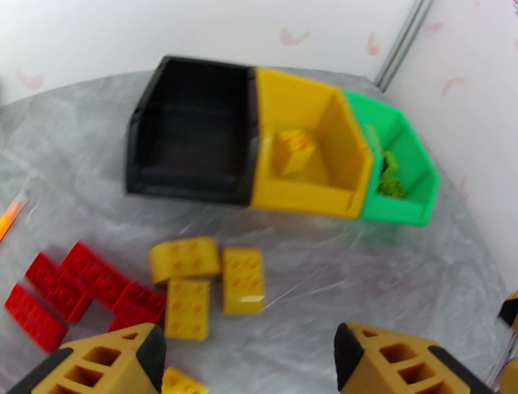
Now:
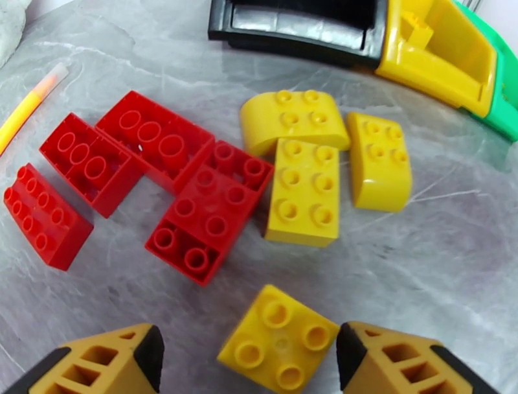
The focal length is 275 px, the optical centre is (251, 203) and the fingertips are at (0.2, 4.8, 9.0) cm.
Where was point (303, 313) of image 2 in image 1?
[188, 382]
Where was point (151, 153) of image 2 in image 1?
[97, 289]
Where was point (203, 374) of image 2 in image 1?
out of view
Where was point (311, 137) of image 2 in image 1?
[191, 275]
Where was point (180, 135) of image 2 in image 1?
[112, 279]
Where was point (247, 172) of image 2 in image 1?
[151, 304]
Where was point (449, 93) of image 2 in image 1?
[316, 210]
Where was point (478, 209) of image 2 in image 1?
[340, 298]
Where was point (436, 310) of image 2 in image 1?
[293, 375]
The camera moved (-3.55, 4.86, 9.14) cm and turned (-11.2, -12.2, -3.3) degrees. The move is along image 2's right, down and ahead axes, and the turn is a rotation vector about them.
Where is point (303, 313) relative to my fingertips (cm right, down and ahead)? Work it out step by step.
Match in image 1: (188, 382)
Lens distortion: too large to triangulate
Depth: about 8.6 cm
Right of the camera: about 1.8 cm
Down from the camera: about 3.7 cm
From the fingertips = (right, down, depth) - fingertips = (1.8, 3.7, 8.6) - (0.2, 4.8, 9.0) = (1.6, -1.1, -0.4) cm
Is that point where the fingertips would close? maybe
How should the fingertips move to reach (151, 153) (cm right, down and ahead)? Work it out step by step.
Match in image 1: (97, 289)
Lens distortion: too large to triangulate
Depth: about 12.9 cm
Right of the camera: about -5.0 cm
Down from the camera: about -2.5 cm
From the fingertips = (right, down, depth) - fingertips = (-5.0, -2.5, 12.9) - (0.2, 4.8, 9.0) = (-5.2, -7.3, 3.9) cm
Is that point where the fingertips would close? no
